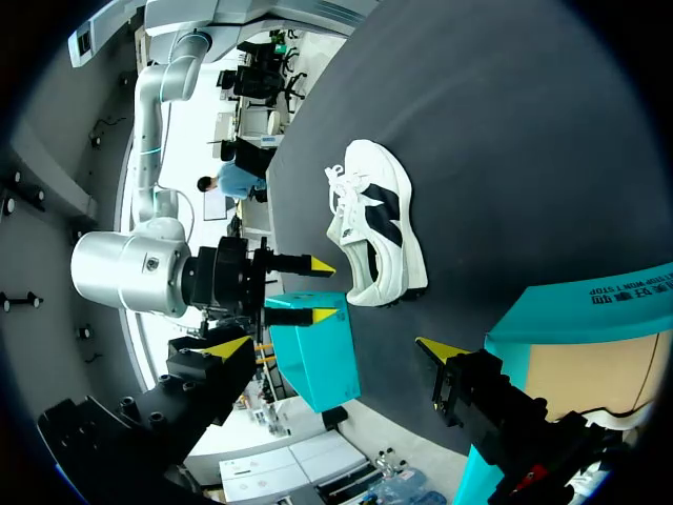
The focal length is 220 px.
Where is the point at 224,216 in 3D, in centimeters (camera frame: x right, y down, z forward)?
(-159.7, -60.4, 291.1)

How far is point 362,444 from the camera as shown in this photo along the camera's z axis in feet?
6.646

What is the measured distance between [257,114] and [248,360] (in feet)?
13.744

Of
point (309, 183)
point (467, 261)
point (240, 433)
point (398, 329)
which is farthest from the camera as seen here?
point (240, 433)

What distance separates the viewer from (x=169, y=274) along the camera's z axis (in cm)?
18.8

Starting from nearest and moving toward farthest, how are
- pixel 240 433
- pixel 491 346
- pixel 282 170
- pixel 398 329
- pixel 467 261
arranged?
pixel 491 346, pixel 467 261, pixel 398 329, pixel 282 170, pixel 240 433

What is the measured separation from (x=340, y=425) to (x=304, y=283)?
2871mm

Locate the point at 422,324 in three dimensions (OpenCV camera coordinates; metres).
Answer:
(0.146, 0.111, 0.338)

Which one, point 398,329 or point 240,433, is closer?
point 398,329

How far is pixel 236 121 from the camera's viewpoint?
2.800m

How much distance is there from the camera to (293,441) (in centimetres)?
236.0

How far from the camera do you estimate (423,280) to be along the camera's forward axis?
317mm

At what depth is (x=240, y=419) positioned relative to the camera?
267.5cm

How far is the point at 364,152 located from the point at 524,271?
30.4cm

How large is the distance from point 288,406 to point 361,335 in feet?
8.738

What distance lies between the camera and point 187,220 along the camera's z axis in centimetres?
264.5

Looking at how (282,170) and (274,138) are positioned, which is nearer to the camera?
(282,170)

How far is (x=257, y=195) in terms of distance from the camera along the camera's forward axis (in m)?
2.543

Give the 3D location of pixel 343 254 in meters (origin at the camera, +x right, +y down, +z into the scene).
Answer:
(0.021, -0.009, 0.531)

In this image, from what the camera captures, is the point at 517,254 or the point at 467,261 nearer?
the point at 517,254

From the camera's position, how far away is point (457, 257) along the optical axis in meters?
0.271

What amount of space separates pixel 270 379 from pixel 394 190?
2.979 m

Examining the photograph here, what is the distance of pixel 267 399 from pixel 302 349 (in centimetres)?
288.4
